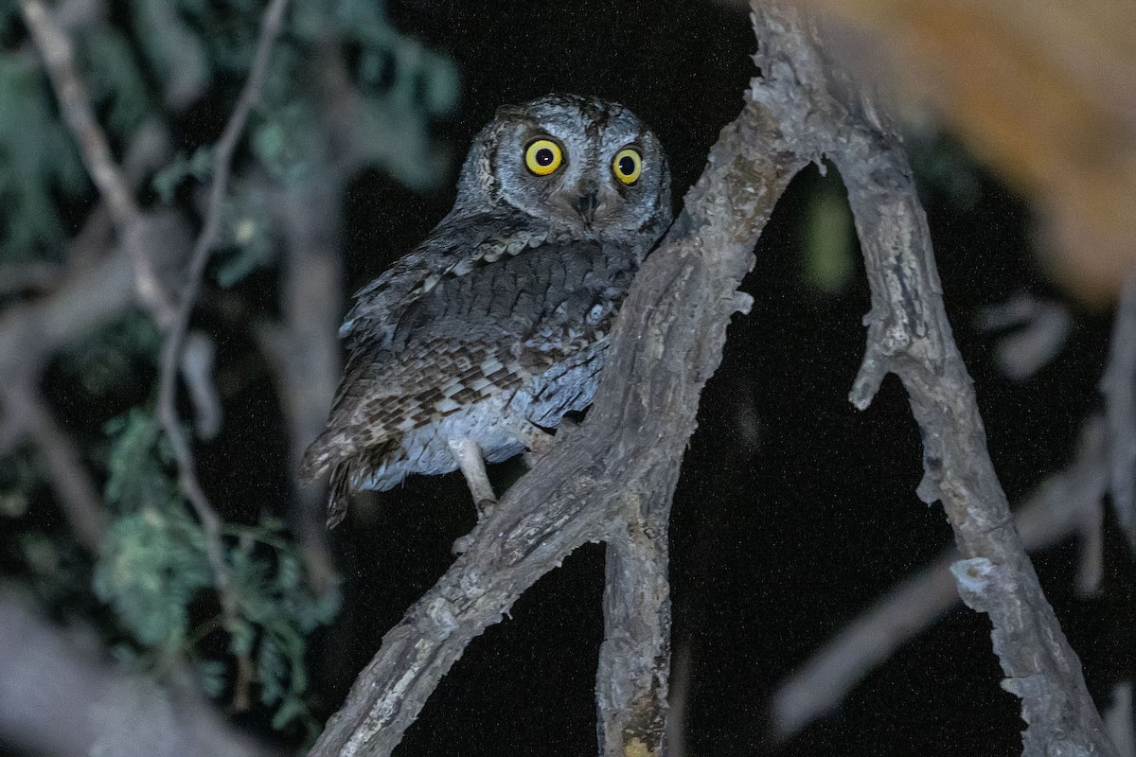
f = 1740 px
1. How wide is the owl @ 498,302 from the gripper's point of view?
7.0 centimetres.
2. How far is the owl @ 498,302 from me, looking through this camera?
54.5 centimetres.
